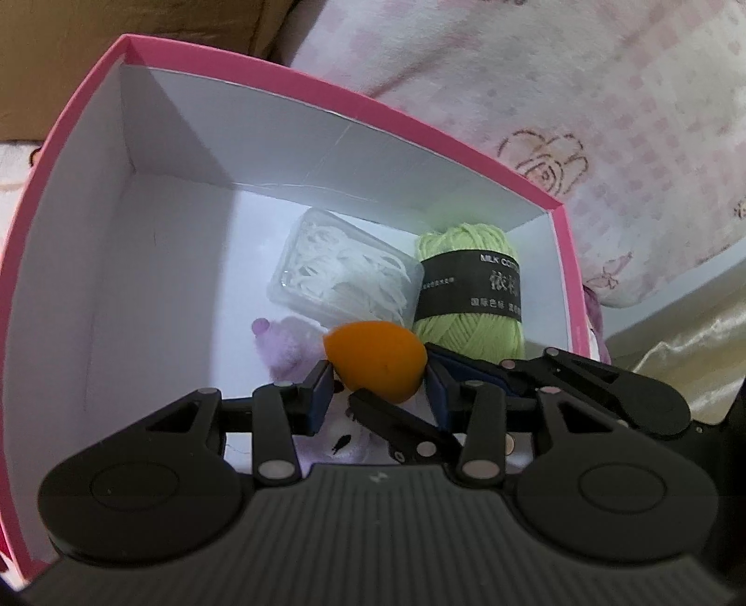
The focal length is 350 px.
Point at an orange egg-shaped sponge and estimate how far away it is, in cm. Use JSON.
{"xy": [382, 358], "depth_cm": 15.2}
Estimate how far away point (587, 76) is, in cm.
16.1
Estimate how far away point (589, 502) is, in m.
0.045
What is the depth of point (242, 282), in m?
0.203
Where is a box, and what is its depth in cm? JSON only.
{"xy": [180, 167], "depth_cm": 18.2}
